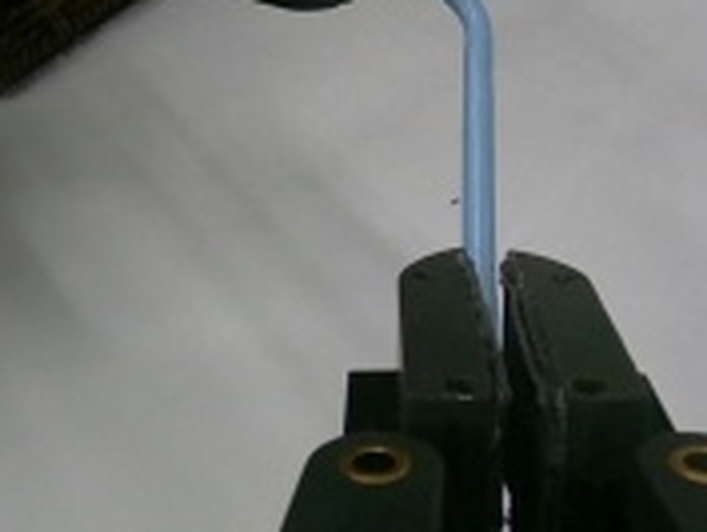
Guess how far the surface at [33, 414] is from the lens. roughly 22.2 centimetres
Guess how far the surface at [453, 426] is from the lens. roughly 6.8 centimetres
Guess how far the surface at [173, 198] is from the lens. roughly 24.4 centimetres
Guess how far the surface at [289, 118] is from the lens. roughly 24.7 centimetres
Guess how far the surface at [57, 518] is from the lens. roughly 20.5 centimetres
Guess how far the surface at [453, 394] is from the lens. roughly 6.8 centimetres
